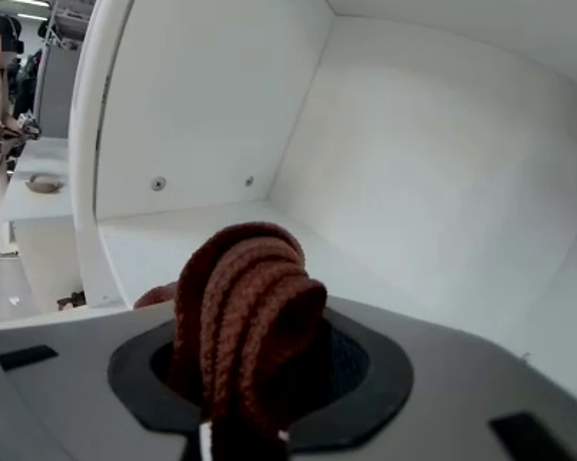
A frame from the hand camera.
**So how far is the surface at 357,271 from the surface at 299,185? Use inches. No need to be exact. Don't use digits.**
Five inches

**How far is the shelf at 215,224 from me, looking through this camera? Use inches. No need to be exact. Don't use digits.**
Nine inches

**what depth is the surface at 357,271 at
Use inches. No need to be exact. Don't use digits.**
Eleven inches

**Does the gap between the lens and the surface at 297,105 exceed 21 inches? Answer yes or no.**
No

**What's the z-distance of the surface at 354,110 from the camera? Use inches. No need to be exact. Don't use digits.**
Ten inches

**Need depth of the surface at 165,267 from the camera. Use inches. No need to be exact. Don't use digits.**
Six inches

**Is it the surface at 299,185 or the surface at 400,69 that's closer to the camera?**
The surface at 400,69

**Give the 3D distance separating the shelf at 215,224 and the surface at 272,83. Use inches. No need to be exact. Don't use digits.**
Seven inches

